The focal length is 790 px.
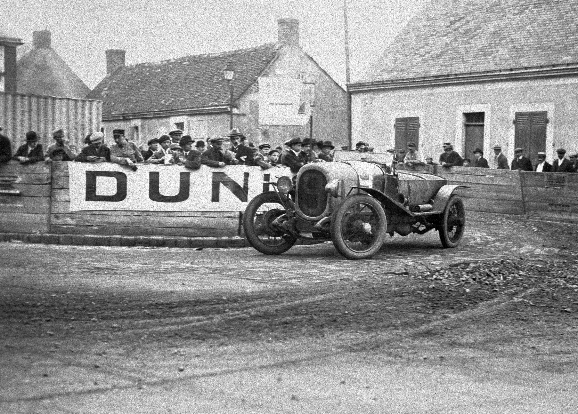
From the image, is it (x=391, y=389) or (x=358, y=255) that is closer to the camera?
(x=391, y=389)

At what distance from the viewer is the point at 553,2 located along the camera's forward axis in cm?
2608

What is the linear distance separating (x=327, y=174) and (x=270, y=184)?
2.13 m

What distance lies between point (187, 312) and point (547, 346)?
9.63ft

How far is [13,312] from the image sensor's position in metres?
6.42

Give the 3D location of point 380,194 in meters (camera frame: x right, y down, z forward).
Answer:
(1.29, -0.17, 11.18)

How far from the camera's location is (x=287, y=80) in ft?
101

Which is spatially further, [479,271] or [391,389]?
[479,271]

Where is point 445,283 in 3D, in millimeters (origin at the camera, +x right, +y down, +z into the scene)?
(1707, 838, 8667)

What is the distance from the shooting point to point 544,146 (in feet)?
78.9

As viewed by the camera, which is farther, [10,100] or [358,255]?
[358,255]

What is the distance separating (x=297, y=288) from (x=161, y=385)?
3463mm

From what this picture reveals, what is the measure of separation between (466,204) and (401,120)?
904cm

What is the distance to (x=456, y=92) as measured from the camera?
86.0 ft

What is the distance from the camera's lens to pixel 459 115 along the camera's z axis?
26172 millimetres

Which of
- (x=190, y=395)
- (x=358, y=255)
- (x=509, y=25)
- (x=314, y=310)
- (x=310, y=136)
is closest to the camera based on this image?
(x=190, y=395)

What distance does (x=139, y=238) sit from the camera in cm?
1196

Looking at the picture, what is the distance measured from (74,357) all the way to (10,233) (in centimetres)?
714

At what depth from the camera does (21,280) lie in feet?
26.3

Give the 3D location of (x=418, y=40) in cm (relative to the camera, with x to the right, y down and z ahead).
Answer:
(476, -611, 2900)

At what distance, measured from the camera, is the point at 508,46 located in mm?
25497

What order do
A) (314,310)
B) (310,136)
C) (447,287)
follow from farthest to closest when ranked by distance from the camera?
(310,136), (447,287), (314,310)

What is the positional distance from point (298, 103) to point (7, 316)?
87.0 feet
